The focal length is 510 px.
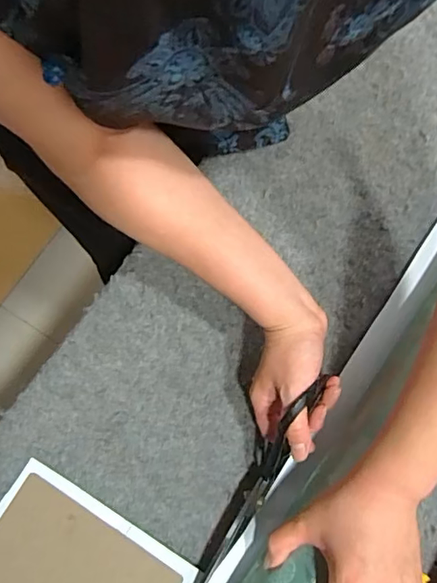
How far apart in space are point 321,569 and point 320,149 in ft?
1.488

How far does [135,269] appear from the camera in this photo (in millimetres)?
581

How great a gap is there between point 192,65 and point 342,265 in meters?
0.336

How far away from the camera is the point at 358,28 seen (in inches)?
11.39

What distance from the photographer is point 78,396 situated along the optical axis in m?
0.532

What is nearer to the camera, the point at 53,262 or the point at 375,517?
the point at 375,517

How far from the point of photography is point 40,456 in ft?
1.660

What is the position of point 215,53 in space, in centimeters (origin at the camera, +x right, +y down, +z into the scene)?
(-0.2, -11.6, 26.6)

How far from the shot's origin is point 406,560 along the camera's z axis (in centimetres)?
36.3

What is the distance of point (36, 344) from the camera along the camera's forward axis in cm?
134.3

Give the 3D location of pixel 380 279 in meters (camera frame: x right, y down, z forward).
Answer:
(0.173, -0.011, 0.554)

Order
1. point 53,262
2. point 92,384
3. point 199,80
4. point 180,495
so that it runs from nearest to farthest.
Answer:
point 199,80
point 180,495
point 92,384
point 53,262

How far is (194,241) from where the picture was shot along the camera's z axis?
0.421 m

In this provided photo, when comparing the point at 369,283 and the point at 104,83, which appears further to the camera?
the point at 369,283

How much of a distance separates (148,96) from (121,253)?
2.018 ft

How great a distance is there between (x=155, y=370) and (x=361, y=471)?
0.799 ft

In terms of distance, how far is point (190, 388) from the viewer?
526mm

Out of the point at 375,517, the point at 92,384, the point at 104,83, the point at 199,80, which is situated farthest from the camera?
the point at 92,384

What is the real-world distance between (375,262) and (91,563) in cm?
42.8

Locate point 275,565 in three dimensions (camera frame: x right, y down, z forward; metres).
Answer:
(0.047, 0.227, 0.396)

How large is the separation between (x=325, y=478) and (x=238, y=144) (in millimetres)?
343

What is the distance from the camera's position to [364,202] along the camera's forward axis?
594 mm
